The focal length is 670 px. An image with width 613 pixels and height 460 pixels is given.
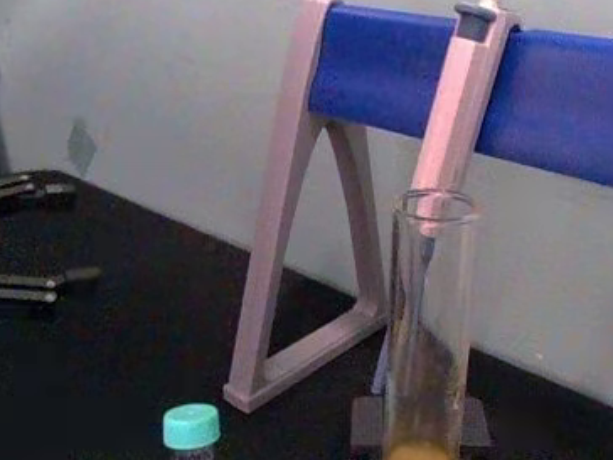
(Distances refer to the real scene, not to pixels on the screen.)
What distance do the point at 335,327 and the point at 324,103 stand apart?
0.21 m

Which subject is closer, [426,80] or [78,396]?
[426,80]

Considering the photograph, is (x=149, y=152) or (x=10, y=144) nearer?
(x=149, y=152)

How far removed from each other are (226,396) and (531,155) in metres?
0.28

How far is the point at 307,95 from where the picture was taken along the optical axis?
41.7 cm

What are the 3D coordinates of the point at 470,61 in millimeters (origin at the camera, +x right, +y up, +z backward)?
(79, 81, -311)

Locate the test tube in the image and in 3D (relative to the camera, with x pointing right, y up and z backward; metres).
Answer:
(423,361), at (0.022, -0.025, -0.124)

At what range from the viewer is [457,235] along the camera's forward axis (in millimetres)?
114

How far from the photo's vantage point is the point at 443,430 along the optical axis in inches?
5.12

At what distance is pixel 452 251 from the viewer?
11.5 centimetres

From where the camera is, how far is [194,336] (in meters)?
0.56

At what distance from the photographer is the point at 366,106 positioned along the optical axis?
390mm

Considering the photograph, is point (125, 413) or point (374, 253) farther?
point (374, 253)

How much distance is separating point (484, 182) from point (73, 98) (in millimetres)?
575

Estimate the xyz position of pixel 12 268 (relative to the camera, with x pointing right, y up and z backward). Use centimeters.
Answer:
(-27.8, -3.6, -66.8)

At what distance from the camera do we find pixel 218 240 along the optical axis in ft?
2.39

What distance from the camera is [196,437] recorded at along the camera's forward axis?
26.5 centimetres

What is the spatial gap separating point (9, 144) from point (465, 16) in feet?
2.86
